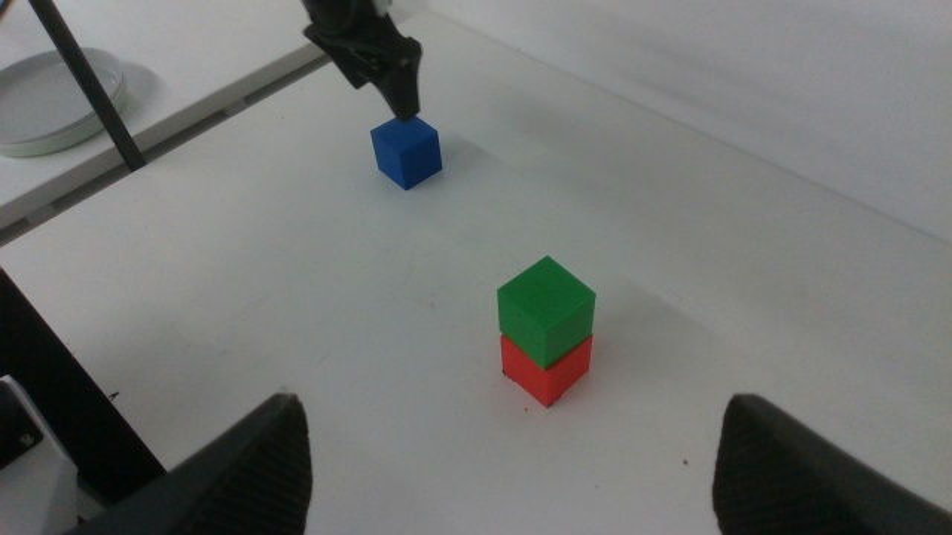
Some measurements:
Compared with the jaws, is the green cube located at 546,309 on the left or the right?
right
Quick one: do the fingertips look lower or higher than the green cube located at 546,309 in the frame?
lower
